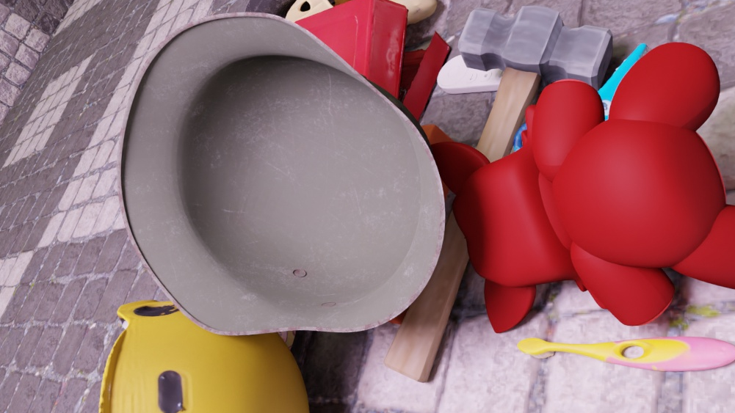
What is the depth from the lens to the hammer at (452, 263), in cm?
55.6
